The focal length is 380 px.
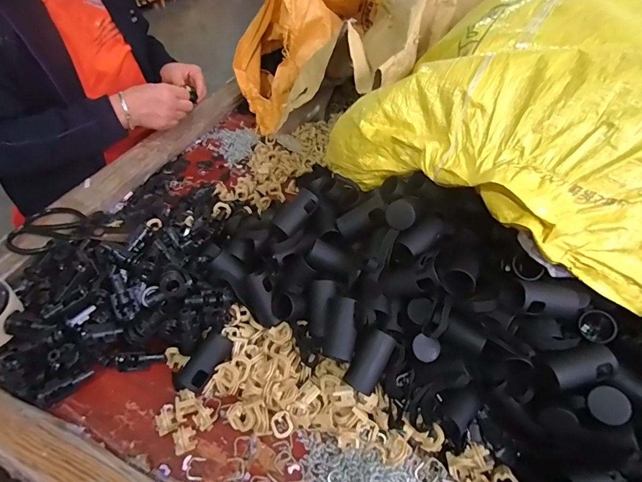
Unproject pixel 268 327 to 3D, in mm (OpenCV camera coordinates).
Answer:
(-62, 99, 448)

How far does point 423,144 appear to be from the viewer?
42.5cm

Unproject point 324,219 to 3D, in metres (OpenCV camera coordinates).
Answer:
(0.003, -0.029, 0.475)

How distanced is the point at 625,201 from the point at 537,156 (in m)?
0.085

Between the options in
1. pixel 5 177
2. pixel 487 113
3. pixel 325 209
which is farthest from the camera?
pixel 5 177

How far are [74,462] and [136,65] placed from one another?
0.691 m

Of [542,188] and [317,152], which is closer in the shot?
[542,188]

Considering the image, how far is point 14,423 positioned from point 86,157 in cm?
46.4

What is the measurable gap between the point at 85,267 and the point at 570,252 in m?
0.526

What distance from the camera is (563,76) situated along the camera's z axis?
0.378 metres

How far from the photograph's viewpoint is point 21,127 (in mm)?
580

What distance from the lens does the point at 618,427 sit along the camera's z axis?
14.06 inches

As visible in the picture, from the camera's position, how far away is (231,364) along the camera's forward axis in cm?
41.8

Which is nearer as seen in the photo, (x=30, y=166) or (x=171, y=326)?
(x=171, y=326)

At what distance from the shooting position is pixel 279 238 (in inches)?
18.18

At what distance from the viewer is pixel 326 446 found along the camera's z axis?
1.325 ft

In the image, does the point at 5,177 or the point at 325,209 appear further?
the point at 5,177

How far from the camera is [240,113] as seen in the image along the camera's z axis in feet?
2.872

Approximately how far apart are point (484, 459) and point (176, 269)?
1.227 ft

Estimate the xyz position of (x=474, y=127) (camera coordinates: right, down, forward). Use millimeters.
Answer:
(162, -121, 408)

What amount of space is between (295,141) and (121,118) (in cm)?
32.9

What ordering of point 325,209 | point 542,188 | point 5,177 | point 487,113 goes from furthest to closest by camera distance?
point 5,177 → point 325,209 → point 487,113 → point 542,188

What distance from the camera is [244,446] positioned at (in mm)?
399
